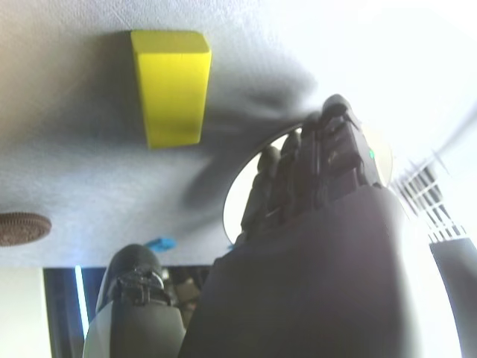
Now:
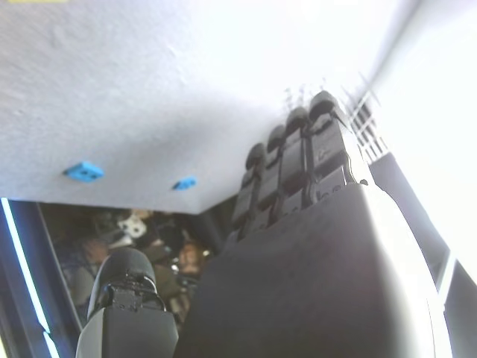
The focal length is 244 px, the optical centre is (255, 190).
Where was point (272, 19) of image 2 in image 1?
[360, 123]
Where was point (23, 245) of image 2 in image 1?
[86, 294]
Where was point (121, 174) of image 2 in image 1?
[189, 242]
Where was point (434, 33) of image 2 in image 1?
out of view
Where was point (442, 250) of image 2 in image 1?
out of view
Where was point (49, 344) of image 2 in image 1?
out of view
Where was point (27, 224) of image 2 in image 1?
[91, 272]
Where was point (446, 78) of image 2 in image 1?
out of view
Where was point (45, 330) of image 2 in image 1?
out of view
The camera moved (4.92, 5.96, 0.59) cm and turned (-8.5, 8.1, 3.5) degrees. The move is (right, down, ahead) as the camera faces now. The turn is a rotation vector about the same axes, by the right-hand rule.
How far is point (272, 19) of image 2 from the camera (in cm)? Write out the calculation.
Same point in image 1: (360, 123)
Lens distortion: small
Without the rotation = (360, 123) rotated by (8.5, -8.1, -3.5) degrees = (320, 81)
Shift in y = 81 - 19 = 62 px
Pixels from centre = 81 - 190 = -109 px
Depth = (focal length * move down - pixels from centre * move ahead) / shift = (244 * 5.96 - (-109) * 0.59) / 62 = (1454.24 - (-64.31)) / 62 = 1518.55 / 62 = 24.5 cm
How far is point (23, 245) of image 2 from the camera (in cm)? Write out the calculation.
Same point in image 1: (86, 294)
Lens distortion: small
Without the rotation = (86, 294) rotated by (8.5, -8.1, -3.5) degrees = (47, 274)
Shift in y = 274 - 245 = 29 px
Pixels from centre = 274 - 190 = 84 px
Depth = (focal length * move down - pixels from centre * move ahead) / shift = (244 * 5.96 - 84 * 0.59) / 29 = (1454.24 - 49.56) / 29 = 1404.68 / 29 = 48.4 cm
